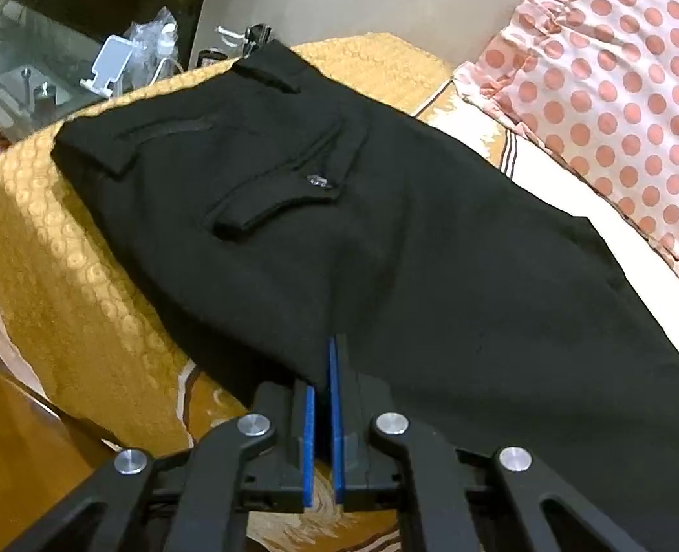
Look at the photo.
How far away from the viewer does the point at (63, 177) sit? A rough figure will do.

0.15 m

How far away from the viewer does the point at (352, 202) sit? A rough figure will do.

0.18 m

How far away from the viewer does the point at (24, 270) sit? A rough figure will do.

0.17 m

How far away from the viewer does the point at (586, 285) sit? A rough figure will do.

0.23 m

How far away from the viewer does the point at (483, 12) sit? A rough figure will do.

0.48 m

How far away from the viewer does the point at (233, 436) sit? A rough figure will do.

0.07 m

